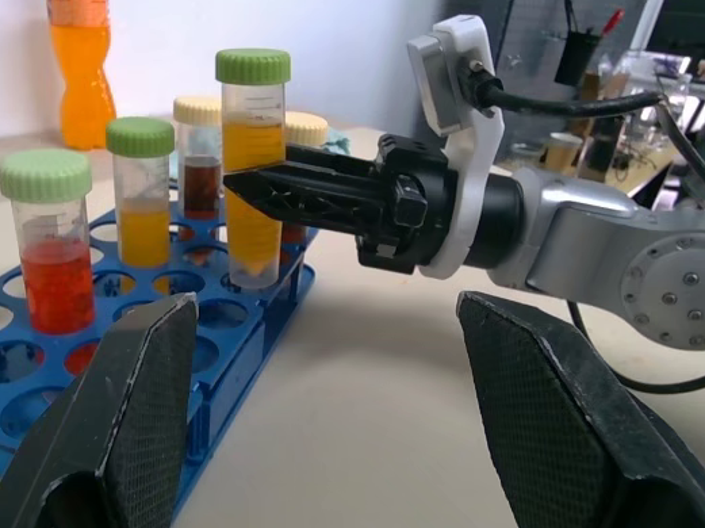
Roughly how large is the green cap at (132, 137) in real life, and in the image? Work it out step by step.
Physical size ≈ 3.2 cm
Edges: (107, 137), (173, 137)
Size in pixels = 173 − 107 = 66 px
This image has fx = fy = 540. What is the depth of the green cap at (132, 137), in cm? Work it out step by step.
Depth = focal length × physical size ÷ size in pixels = 540 × 3.2 ÷ 66 = 26.2 cm
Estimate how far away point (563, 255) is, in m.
0.249
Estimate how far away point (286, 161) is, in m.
0.244
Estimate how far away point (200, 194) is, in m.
0.347
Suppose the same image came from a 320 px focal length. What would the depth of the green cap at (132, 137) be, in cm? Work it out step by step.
Depth = focal length × physical size ÷ size in pixels = 320 × 3.2 ÷ 66 = 15.5 cm
